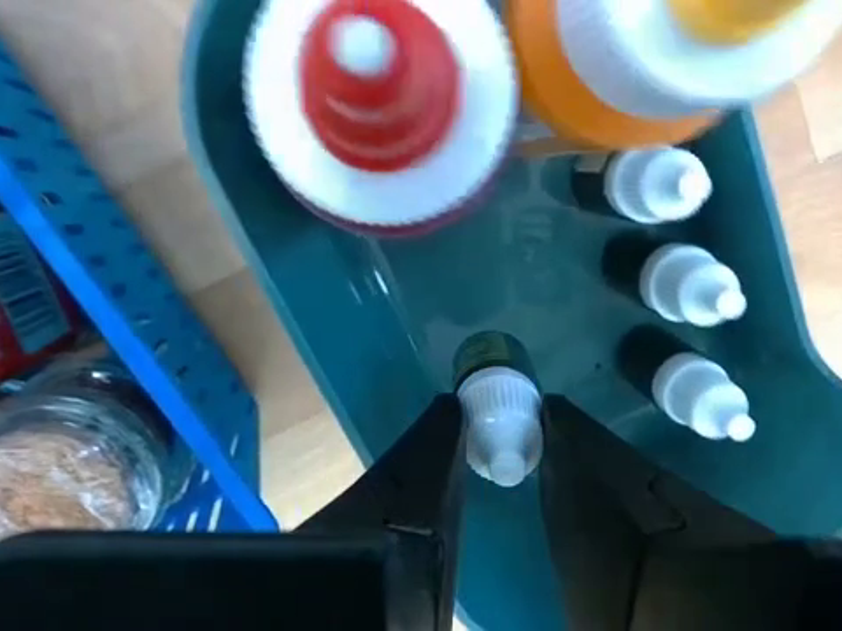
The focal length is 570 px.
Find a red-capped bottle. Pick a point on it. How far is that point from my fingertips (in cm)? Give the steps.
Where the fingertips would meet: pixel (496, 420), depth: about 11.0 cm
Red-capped bottle: pixel (381, 76), depth: about 5.1 cm
Ahead = object depth - fingertip depth = 5.1 - 11.0 = -5.9 cm
Right of the fingertips: about -1.6 cm
Down from the fingertips: about -4.1 cm
Distance = sqrt(ahead^2 + right^2 + down^2) = sqrt((-5.9)^2 + (-1.6)^2 + (-4.1)^2) = 7.4 cm
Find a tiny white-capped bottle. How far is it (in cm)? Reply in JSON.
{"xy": [646, 184], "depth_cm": 11.9}
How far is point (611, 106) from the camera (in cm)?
7.3
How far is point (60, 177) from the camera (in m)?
0.115
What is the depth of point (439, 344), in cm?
16.5
